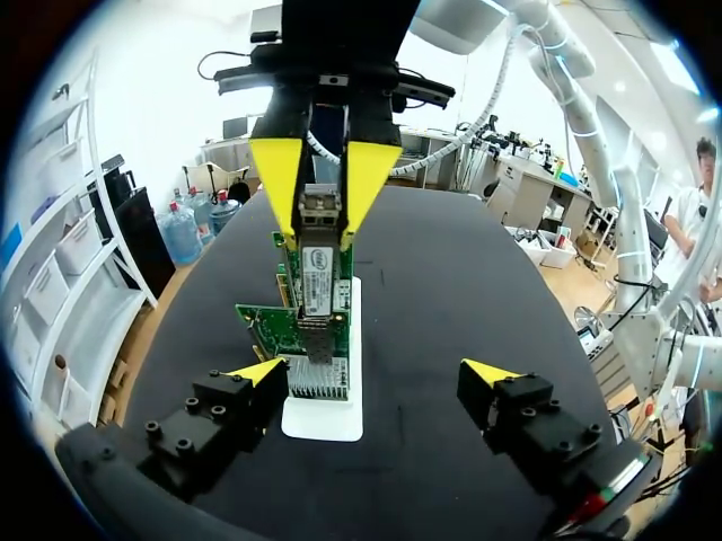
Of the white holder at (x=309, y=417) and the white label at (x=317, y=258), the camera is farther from the white holder.
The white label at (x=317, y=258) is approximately 12mm in width.
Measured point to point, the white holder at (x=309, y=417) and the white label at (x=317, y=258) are 189mm apart.
